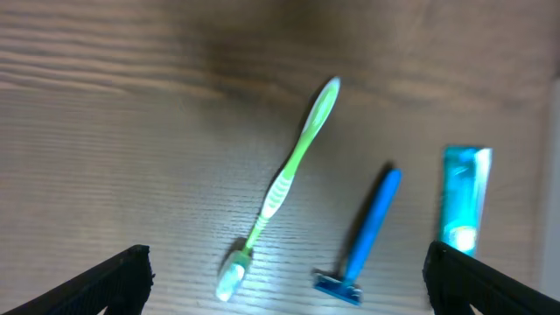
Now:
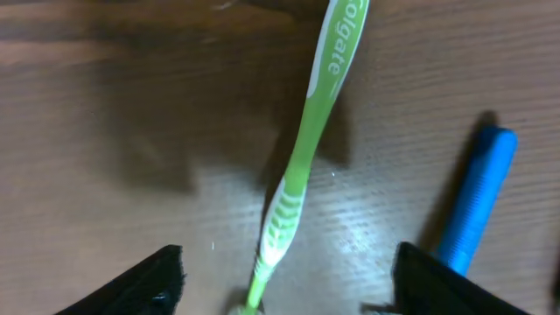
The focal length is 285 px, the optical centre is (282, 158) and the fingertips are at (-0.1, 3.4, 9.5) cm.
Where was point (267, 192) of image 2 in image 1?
[271, 179]
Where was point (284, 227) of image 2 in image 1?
[279, 196]
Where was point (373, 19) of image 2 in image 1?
[337, 106]
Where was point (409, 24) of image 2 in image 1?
[353, 111]
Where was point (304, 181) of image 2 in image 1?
[293, 172]
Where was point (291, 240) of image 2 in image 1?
[281, 204]
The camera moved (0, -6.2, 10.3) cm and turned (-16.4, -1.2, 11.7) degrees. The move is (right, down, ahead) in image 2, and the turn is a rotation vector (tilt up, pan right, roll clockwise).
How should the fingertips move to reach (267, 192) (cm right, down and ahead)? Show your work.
Match in image 1: (271, 179)
Lens distortion: small
Corrected for the turn = (271, 179) rotated by (16.4, 1.2, -11.7) degrees = (273, 98)
Parallax in y = 98 - 192 = -94 px
Pixels from centre = 98 - 158 = -60 px
Depth = (focal length * move down - pixels from centre * move ahead) / parallax = (285 * (-6.2) - (-60) * 10.3) / (-94) = (-1767 - (-618)) / (-94) = -1149 / (-94) = 12.2 cm
Right of the camera = (x - centre x) * depth / focal length = (267 - 282) * 12.2 / 285 = -0.6 cm
Down from the camera = (y - centre y) * depth / focal length = (192 - 158) * 12.2 / 285 = 1.5 cm
Offset = (right, down, depth) - fingertips = (-0.6, 1.5, 12.2) - (-0.1, 3.4, 9.5) = (-0.5, -1.9, 2.7) cm
Between the fingers? no
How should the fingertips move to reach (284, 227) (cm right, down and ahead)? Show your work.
Match in image 1: (279, 196)
Lens distortion: small
Corrected for the turn = (279, 196) rotated by (16.4, 1.2, -11.7) degrees = (284, 114)
Parallax in y = 114 - 227 = -113 px
Pixels from centre = 114 - 158 = -44 px
Depth = (focal length * move down - pixels from centre * move ahead) / parallax = (285 * (-6.2) - (-44) * 10.3) / (-113) = (-1767 - (-453.2)) / (-113) = -1313.8 / (-113) = 11.6 cm
Right of the camera = (x - centre x) * depth / focal length = (284 - 282) * 11.6 / 285 = 0.1 cm
Down from the camera = (y - centre y) * depth / focal length = (227 - 158) * 11.6 / 285 = 2.8 cm
Offset = (right, down, depth) - fingertips = (0.1, 2.8, 11.6) - (-0.1, 3.4, 9.5) = (0.2, -0.6, 2.1) cm
Between the fingers? no
